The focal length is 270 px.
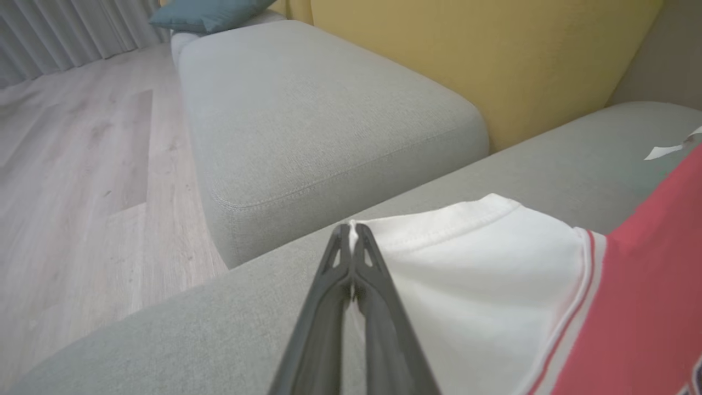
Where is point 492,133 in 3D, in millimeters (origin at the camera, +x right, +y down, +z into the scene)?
(314, -168, 587)

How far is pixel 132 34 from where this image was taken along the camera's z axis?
7.998 feet

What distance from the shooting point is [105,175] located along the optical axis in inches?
41.26

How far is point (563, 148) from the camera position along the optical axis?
36.8cm

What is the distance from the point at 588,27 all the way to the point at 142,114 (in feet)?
6.071

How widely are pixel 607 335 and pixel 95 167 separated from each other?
159.4 cm

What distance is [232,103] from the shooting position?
0.559m

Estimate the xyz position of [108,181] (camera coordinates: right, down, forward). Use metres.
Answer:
(-0.955, -0.110, 1.020)

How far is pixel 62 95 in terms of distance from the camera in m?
1.813

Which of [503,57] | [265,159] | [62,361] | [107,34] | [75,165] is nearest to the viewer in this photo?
[62,361]

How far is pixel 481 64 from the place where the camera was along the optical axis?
54.1 centimetres

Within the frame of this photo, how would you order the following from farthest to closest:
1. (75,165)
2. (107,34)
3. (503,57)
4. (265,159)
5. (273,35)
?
1. (107,34)
2. (75,165)
3. (273,35)
4. (503,57)
5. (265,159)

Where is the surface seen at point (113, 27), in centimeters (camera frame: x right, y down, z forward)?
(-219.4, -168.8, 233.4)

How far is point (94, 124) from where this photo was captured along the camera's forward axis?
1405mm

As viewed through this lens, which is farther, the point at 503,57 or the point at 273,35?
the point at 273,35

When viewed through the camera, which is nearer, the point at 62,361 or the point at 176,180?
the point at 62,361

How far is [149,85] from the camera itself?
5.715ft

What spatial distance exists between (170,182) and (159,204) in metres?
0.114

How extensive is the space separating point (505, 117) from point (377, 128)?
0.289 m

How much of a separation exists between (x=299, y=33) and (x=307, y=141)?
72.8 centimetres

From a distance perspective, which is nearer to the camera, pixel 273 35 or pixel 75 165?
pixel 273 35

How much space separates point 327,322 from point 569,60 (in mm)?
600

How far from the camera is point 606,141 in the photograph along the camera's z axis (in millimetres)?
367
